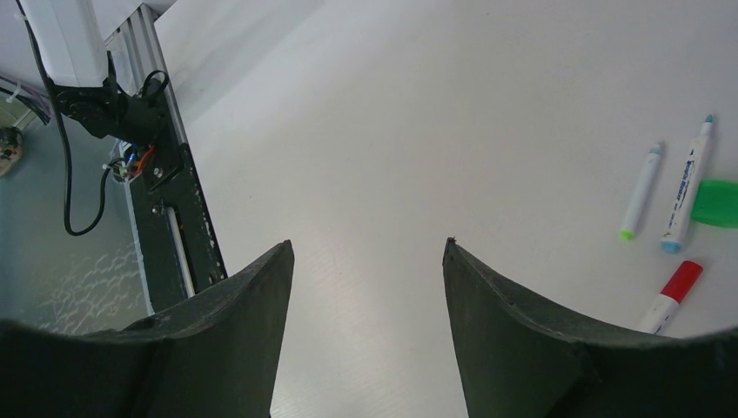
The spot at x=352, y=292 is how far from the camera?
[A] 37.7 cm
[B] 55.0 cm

A

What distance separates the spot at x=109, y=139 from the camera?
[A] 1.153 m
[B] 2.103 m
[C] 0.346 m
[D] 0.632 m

D

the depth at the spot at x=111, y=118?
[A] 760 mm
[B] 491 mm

B

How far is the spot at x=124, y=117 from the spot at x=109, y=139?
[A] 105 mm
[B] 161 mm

B

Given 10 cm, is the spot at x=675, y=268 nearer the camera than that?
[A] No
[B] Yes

A

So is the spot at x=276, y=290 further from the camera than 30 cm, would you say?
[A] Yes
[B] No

B

